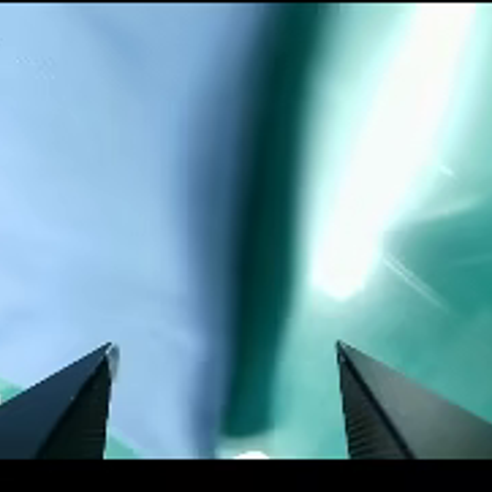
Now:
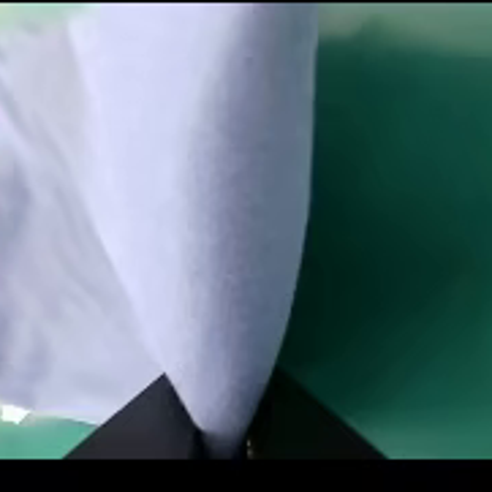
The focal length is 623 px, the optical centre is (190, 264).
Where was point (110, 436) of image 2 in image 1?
on the gripper
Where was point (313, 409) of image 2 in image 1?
on the gripper
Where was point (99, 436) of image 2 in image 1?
on the gripper
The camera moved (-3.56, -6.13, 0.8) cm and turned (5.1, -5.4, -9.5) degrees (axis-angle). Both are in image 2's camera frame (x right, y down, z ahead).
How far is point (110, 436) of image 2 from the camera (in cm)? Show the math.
In image 1: it moves with the camera, so can't triangulate
Estimated depth ~ 11.3 cm
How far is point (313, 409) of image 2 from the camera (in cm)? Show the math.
In image 1: it moves with the camera, so can't triangulate
Estimated depth ~ 12.2 cm
